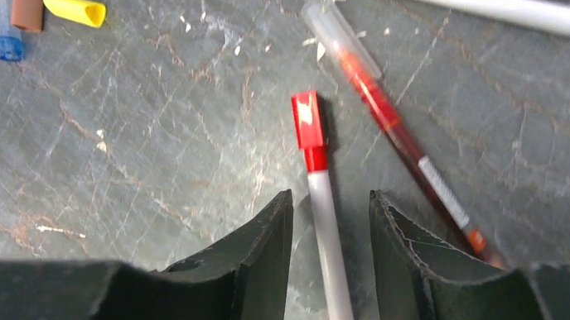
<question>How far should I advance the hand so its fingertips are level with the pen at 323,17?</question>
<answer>66 millimeters</answer>
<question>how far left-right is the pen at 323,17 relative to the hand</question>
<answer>left by 4 millimeters</answer>
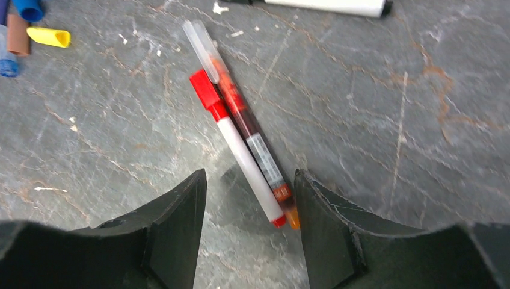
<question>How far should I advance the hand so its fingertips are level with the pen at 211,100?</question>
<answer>38 millimeters</answer>
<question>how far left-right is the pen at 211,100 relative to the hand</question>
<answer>left by 24 millimeters</answer>
